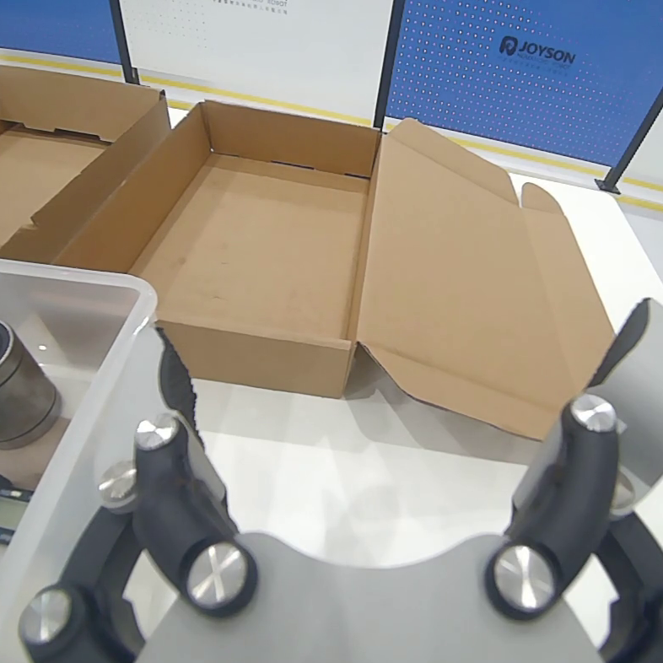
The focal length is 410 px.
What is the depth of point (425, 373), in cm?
26.5
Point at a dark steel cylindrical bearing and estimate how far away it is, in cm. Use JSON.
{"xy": [2, 379], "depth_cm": 21.0}
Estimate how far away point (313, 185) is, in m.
0.491
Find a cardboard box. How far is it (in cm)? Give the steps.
Location: (288, 243)
Opposite edges: (96, 210), (601, 302)
Apparent span = sqrt((601 - 96)^2 + (302 - 210)^2) = 513 px
Real span ≈ 48.5 cm
Depth = focal length * real span / apparent span = 410 * 48.5 / 513 = 38.8 cm
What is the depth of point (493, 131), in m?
2.345
